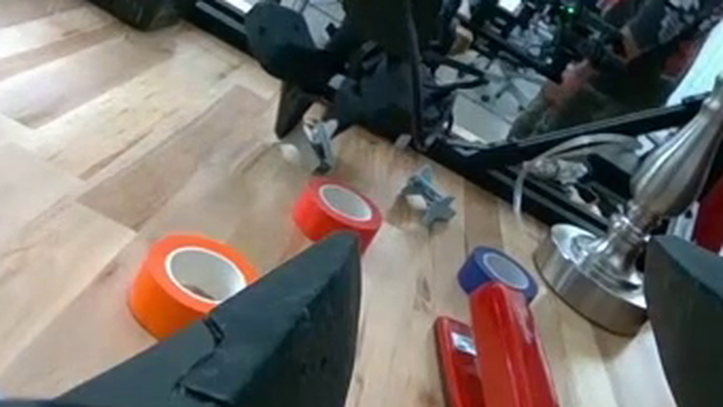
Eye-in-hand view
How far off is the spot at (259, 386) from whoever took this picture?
That's 2.7 in.
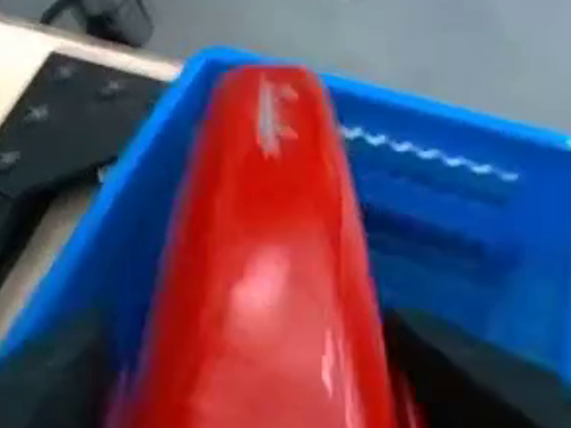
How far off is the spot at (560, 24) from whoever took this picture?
That's 57.6 in.
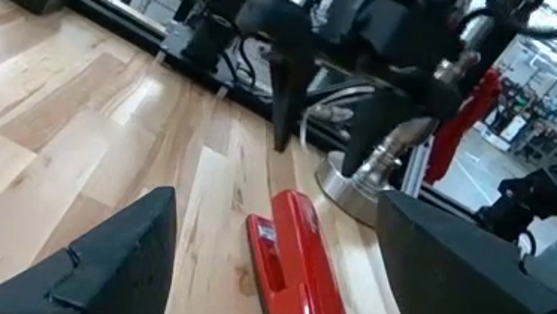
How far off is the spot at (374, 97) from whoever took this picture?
That's 16.5 in.
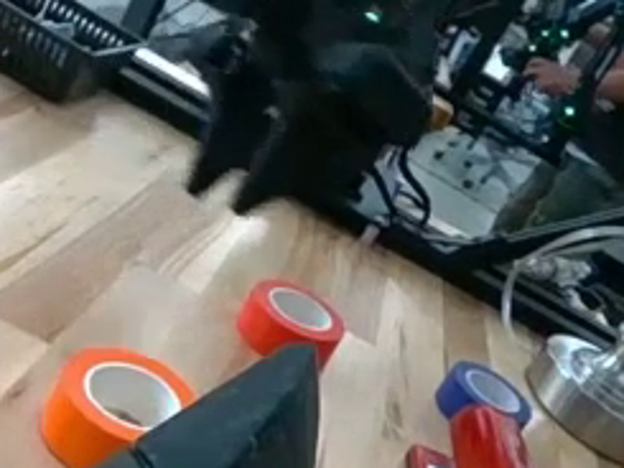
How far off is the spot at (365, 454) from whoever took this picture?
That's 18.3 in.
